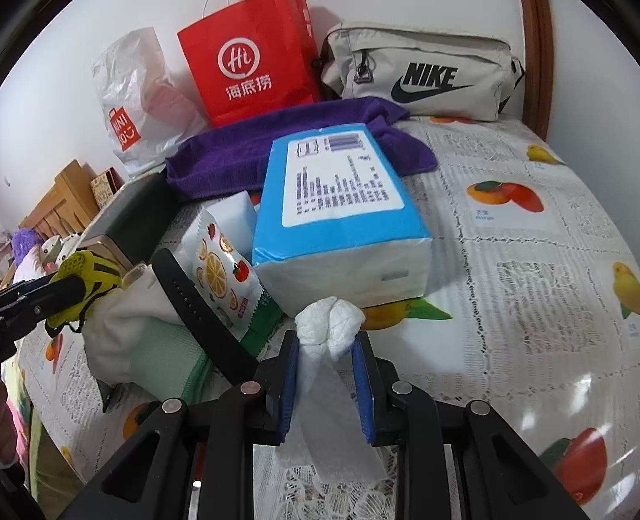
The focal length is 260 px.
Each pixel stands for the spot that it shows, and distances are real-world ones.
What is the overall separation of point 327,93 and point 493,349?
51.0cm

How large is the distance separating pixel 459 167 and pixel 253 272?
24.6 centimetres

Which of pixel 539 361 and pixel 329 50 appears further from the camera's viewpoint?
pixel 329 50

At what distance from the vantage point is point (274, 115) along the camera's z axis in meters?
0.40

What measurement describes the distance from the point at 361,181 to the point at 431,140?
228mm

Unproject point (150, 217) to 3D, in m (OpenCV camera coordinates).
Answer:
(-0.190, -0.050, 0.244)

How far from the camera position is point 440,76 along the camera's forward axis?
0.31 meters

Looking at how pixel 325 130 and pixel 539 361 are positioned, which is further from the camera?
pixel 325 130

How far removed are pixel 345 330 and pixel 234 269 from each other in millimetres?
66

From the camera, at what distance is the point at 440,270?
162 mm

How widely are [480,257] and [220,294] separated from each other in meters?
0.18

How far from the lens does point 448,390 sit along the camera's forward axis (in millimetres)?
110

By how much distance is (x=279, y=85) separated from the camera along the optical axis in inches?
15.21

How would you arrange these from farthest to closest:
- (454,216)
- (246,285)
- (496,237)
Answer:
1. (454,216)
2. (496,237)
3. (246,285)

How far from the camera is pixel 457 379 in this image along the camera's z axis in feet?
0.37

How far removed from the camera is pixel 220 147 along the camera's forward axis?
1.349 ft

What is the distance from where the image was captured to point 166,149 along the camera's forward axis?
1.449ft

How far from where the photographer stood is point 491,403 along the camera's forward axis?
0.321 feet

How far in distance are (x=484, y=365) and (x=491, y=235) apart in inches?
4.25

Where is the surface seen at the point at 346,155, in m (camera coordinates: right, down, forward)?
(0.018, -0.073, 0.170)

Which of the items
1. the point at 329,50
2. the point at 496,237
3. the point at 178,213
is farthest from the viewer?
the point at 329,50

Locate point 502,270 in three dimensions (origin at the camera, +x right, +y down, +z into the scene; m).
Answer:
(0.128, 0.006, 0.150)

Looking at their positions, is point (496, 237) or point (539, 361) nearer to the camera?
point (539, 361)
